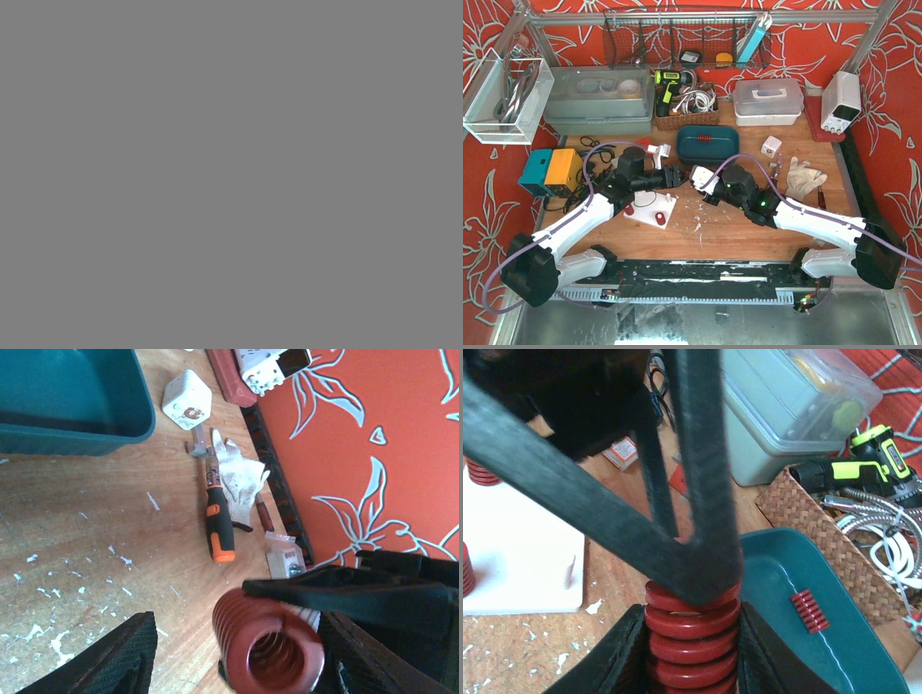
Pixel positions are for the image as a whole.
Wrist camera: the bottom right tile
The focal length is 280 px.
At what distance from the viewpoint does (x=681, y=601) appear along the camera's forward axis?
0.072 metres

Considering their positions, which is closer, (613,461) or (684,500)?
(613,461)

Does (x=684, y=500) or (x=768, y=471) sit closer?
(x=684, y=500)

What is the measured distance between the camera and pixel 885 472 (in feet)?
1.445

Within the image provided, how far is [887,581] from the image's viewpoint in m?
0.359

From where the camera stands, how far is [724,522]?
6.3 centimetres

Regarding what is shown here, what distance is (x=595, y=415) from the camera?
11.9 centimetres

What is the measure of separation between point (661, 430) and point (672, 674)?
0.467 m

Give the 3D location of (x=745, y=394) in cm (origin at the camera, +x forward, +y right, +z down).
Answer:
(43.9, 8.7, -19.9)

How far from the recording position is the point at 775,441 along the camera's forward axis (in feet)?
1.327

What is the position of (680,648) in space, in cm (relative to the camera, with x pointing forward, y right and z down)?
(7.3, -0.2, 3.4)

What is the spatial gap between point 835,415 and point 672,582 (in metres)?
0.449

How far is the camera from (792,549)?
0.395 meters

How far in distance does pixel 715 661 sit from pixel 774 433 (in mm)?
386

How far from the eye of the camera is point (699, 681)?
0.073 m

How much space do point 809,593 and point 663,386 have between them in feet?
1.446

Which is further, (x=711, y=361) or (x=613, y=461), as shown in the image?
(x=613, y=461)
